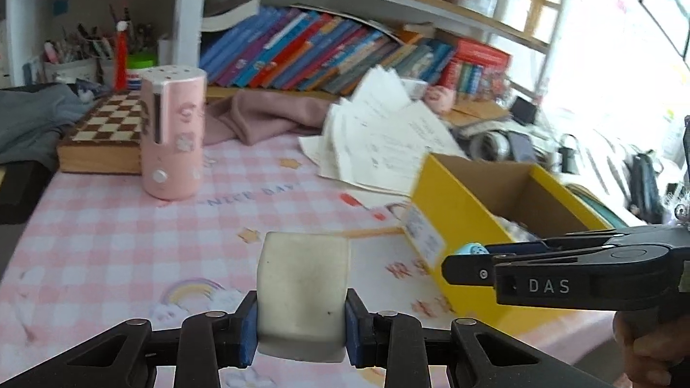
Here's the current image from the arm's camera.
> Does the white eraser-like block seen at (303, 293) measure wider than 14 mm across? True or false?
true
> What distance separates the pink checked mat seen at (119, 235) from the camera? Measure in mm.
Depth: 387 mm.
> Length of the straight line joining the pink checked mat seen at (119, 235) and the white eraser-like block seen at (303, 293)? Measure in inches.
Close to 13.1 in.
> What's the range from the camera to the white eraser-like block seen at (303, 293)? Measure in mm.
I'd say 136 mm.
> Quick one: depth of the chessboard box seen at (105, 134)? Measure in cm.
Around 48.5 cm.
